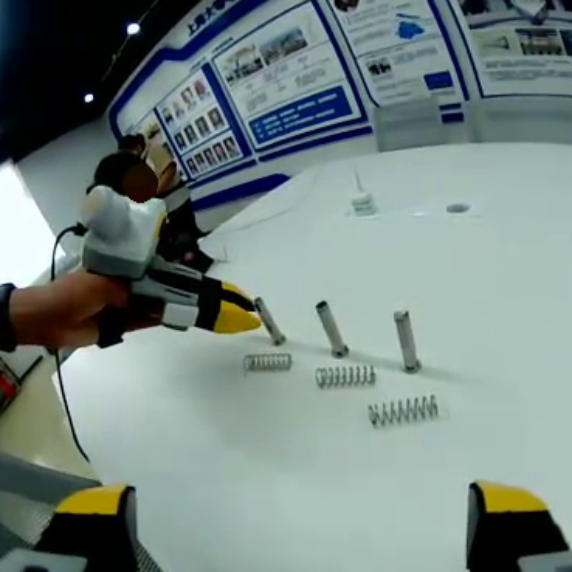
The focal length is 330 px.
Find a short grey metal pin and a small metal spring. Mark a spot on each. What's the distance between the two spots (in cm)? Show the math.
Short grey metal pin: pixel (402, 320), depth ≈ 23.0 cm
Small metal spring: pixel (340, 374), depth ≈ 28.4 cm
Difference in the image plane ≈ 6.0 cm
Depth difference = 28.4 - 23.0 = 5.4 cm
Total distance = √(difference in the image plane² + depth difference²) = √(6.0² + 5.4²) = 8.1 cm
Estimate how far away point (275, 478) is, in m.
0.229
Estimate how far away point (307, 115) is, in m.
2.113
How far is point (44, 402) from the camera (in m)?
2.351
